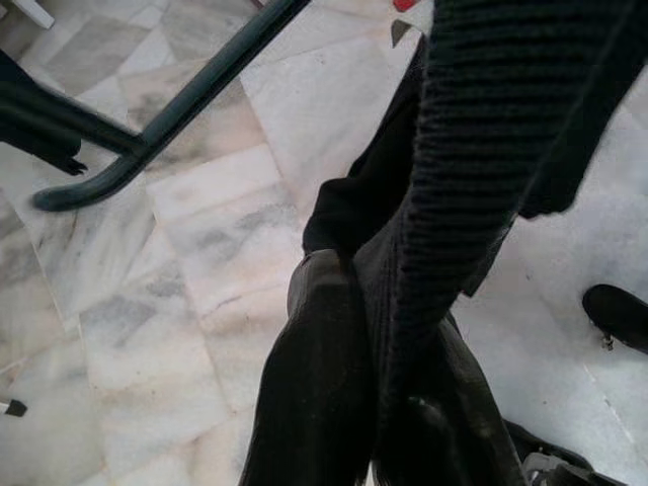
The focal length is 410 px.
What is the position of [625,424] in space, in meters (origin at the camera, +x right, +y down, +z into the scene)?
(0.425, 0.261, 0.579)

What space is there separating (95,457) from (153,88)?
33.33 inches

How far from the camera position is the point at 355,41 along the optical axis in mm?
930

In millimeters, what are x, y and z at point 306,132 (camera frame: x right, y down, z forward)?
(-45, -237, 885)

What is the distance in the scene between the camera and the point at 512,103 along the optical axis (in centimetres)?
5.5

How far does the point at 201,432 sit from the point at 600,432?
2.117ft

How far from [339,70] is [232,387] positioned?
0.70 metres

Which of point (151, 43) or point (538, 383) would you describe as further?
point (151, 43)

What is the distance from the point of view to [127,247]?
0.91 m

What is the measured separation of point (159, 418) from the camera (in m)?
0.77

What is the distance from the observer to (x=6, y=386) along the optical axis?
875 millimetres

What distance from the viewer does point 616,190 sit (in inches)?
27.16

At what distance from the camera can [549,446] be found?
0.57 metres

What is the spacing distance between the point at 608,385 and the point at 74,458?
0.95m

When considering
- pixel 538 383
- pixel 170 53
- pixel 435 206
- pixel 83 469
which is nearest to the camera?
pixel 435 206

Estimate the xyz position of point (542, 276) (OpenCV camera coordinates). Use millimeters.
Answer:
(356, 58, 673)

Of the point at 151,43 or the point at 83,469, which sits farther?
the point at 151,43

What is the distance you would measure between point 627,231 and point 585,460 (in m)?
0.36

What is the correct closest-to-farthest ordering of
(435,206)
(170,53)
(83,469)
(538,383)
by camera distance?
1. (435,206)
2. (538,383)
3. (83,469)
4. (170,53)

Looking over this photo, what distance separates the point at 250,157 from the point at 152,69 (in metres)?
0.42

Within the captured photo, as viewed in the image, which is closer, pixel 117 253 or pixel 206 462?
pixel 206 462

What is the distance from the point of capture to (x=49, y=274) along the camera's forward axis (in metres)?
0.94

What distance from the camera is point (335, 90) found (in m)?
0.90
